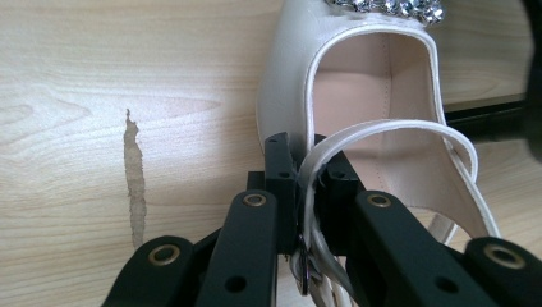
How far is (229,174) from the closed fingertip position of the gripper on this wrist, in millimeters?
72

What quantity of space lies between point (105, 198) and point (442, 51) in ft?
0.932

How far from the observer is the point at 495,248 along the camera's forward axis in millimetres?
59

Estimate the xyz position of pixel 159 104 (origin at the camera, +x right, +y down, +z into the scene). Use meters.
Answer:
(-0.066, -0.029, 0.162)

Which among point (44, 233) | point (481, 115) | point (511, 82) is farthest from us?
point (511, 82)

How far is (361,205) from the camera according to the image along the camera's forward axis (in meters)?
0.073

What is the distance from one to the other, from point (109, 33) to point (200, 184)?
10.0 centimetres

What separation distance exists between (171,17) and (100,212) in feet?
0.397

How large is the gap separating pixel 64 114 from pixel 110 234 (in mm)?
68

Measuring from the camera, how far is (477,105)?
23.9 cm

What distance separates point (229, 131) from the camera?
0.574 ft

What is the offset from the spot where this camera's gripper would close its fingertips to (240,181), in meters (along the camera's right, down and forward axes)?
(-0.029, 0.015, 0.063)

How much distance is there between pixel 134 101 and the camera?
15.8cm

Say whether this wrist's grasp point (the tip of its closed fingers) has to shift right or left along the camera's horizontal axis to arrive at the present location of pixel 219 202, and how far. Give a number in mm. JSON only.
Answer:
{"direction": "left", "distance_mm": 41}

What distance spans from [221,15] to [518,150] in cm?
29.9

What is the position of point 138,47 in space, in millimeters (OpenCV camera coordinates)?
(-77, -62, 161)

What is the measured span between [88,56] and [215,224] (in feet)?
0.388

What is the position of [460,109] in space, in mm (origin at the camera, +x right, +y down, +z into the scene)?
(158, -37, 230)

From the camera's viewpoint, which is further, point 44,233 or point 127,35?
point 127,35

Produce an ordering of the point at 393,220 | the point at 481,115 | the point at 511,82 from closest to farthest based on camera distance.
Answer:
1. the point at 393,220
2. the point at 481,115
3. the point at 511,82

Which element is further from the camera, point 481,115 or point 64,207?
point 481,115

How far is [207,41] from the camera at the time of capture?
0.175m

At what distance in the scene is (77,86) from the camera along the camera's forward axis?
0.149m

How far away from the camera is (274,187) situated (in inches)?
3.19

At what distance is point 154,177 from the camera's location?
15.8cm

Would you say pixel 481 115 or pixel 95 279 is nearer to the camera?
pixel 95 279

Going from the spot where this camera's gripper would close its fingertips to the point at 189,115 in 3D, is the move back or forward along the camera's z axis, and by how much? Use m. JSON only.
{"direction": "forward", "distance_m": 0.056}
